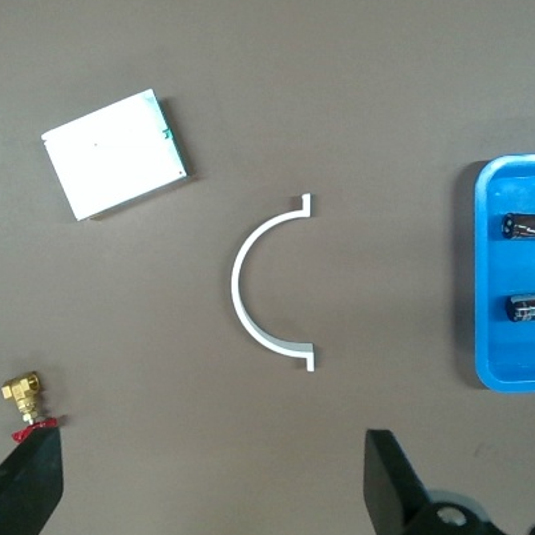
> Tell me the sideways offset of the white curved clip relative to the end effector. Use metres.
0.077 metres to the right
> What is the projected distance from the fingertips to the white curved clip along the approach direction? Use metres.
0.419 metres
